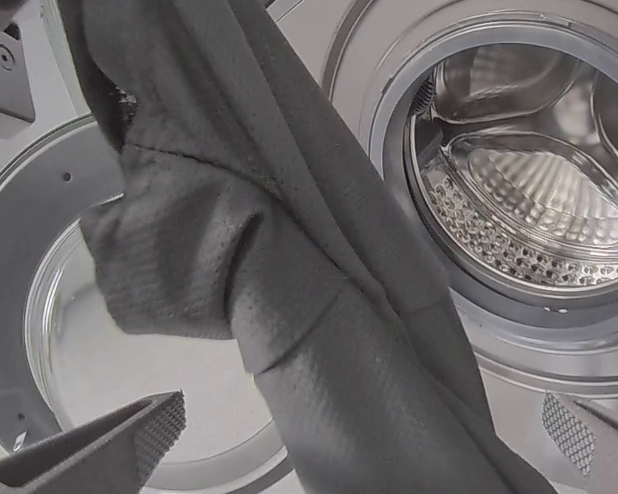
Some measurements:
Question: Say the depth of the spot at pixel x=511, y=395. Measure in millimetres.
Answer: 424

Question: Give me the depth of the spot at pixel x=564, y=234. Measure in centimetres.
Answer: 50.4

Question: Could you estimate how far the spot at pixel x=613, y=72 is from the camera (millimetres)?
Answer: 190

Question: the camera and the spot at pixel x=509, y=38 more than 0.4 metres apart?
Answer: no

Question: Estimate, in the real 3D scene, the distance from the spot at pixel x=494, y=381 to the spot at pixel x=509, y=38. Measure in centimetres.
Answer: 38.7

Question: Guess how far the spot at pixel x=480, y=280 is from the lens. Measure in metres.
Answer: 0.447

